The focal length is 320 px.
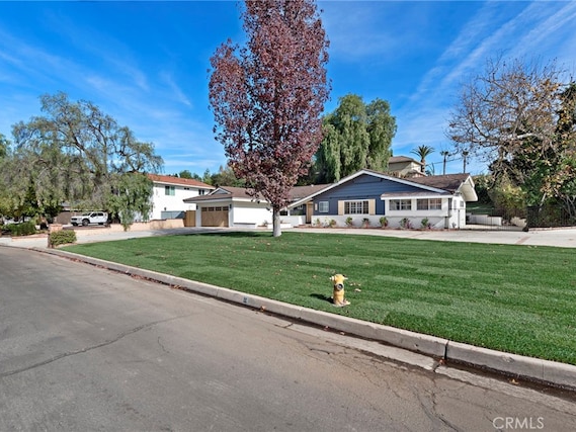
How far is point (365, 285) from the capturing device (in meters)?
6.32

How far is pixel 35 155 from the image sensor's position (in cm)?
2463

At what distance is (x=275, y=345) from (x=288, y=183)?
11.9 meters

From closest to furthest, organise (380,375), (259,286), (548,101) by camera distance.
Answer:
(380,375)
(259,286)
(548,101)

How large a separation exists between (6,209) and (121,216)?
1085cm

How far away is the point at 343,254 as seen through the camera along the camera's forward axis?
33.8ft

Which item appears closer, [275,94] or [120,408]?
[120,408]

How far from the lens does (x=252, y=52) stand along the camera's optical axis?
49.5 feet

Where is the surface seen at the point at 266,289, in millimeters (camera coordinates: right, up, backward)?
(-419, -1448, -6265)

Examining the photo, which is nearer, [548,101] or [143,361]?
[143,361]

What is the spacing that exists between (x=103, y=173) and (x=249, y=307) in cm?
2625

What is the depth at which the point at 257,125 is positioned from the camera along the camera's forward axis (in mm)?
15473

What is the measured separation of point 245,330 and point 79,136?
2809 cm

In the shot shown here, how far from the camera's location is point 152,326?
4.79m

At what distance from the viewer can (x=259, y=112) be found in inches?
604

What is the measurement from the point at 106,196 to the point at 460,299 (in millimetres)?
27320

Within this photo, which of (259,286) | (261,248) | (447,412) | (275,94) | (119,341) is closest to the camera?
(447,412)

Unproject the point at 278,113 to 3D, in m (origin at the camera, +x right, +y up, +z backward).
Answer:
(-0.43, 4.74, -14.80)

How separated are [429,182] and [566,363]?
2437cm

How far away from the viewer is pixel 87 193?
2576cm

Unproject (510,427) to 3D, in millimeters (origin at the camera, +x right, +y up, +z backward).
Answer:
(1752, -1665, -2519)

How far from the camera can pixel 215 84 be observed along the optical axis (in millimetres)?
15188
